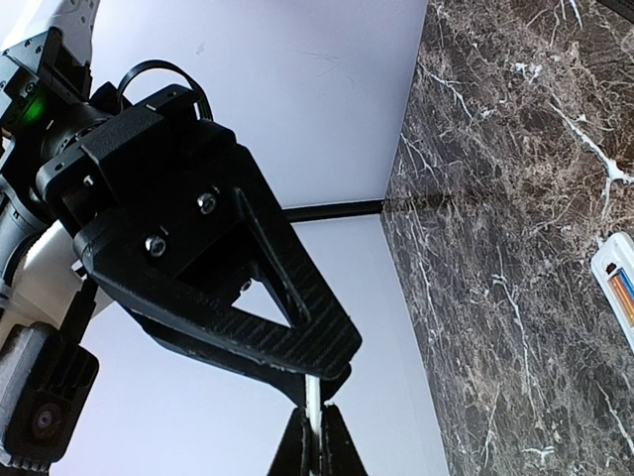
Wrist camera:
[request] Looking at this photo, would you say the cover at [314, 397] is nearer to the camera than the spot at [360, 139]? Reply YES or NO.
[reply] YES
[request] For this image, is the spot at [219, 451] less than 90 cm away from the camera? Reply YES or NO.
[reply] YES
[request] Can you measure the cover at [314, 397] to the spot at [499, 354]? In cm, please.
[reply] approximately 42.7 cm
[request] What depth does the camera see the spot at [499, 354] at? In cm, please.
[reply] approximately 40.1 cm
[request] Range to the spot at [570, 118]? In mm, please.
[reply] approximately 240 mm
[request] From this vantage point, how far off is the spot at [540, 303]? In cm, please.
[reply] approximately 31.6 cm
